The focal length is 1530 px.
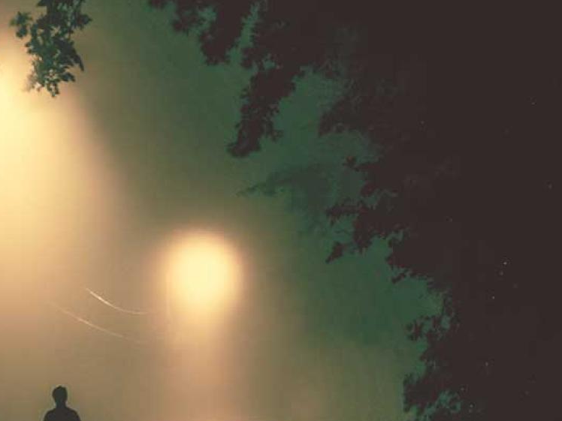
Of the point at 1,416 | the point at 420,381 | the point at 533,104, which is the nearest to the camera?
the point at 533,104

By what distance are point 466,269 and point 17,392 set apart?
57402 mm

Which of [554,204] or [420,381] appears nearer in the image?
[554,204]

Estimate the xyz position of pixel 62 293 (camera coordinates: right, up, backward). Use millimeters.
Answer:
(-11332, -4329, -79012)

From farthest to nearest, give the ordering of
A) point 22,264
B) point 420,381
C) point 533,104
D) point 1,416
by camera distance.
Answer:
point 22,264 → point 1,416 → point 420,381 → point 533,104

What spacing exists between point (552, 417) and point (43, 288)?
65.9 m

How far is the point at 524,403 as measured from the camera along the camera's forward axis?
10283 mm

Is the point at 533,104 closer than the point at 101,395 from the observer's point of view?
Yes

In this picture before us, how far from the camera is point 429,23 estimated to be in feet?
30.5

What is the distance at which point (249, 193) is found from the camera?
3588 cm

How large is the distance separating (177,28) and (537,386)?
15.3ft

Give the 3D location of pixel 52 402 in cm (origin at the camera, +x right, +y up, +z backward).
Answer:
(-964, -813, -6425)

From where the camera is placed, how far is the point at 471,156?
9.39 meters

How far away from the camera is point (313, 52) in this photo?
34.8 ft

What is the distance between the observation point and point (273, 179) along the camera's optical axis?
3569 cm

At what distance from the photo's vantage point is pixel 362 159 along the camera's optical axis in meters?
31.0

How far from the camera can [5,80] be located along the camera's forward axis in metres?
38.3

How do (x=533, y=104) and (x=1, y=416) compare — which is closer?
(x=533, y=104)

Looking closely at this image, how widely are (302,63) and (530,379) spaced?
2.71m

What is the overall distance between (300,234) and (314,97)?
11.4ft

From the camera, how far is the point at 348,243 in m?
13.1

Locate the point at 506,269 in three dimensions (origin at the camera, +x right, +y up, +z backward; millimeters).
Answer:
(1414, -373, -9641)

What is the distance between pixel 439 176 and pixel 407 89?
2.05 ft
